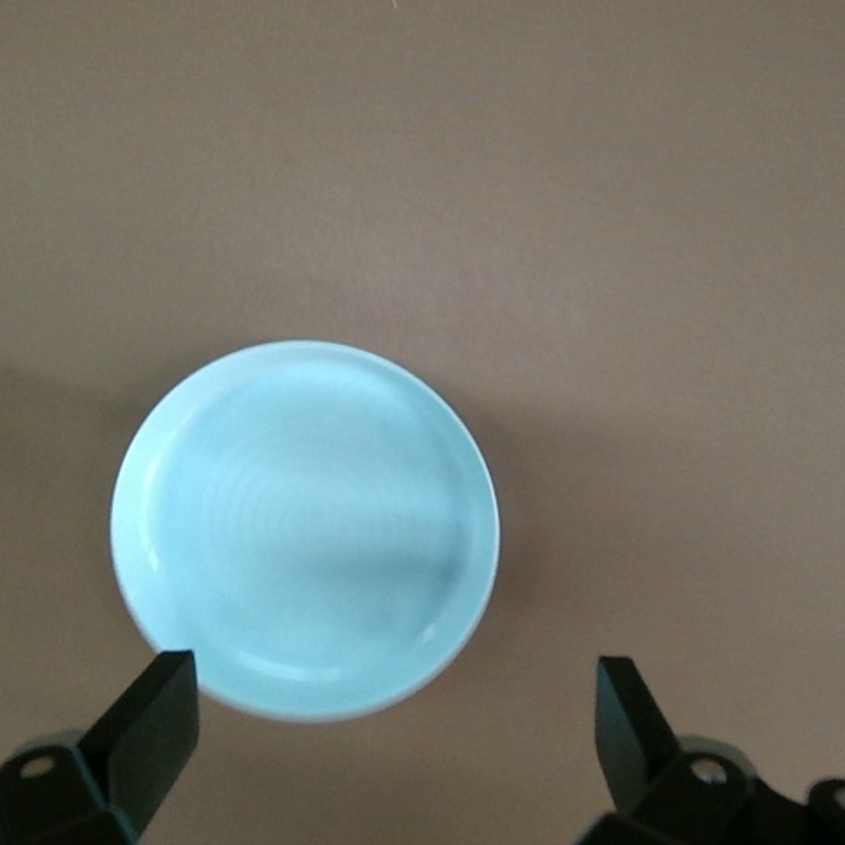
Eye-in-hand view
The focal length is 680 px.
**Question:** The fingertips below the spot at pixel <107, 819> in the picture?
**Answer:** no

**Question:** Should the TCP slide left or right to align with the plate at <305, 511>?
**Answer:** left

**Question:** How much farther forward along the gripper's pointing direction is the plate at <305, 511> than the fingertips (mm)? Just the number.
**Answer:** 179

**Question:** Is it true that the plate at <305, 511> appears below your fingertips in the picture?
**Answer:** no

